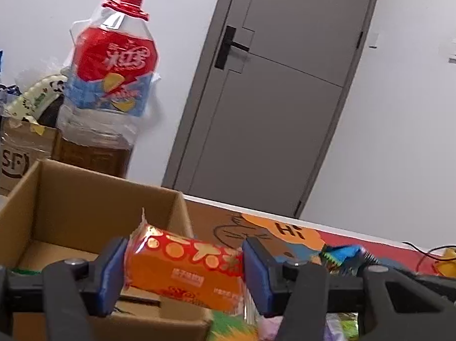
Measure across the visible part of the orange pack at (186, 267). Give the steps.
Real span ≈ 2.5 cm
Edges: (176, 299), (195, 240)
Span in the image = √((195 − 176)² + (299 − 240)²) = 62 px
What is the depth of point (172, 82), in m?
1.92
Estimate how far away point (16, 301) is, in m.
0.09
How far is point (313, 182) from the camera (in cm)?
214.3
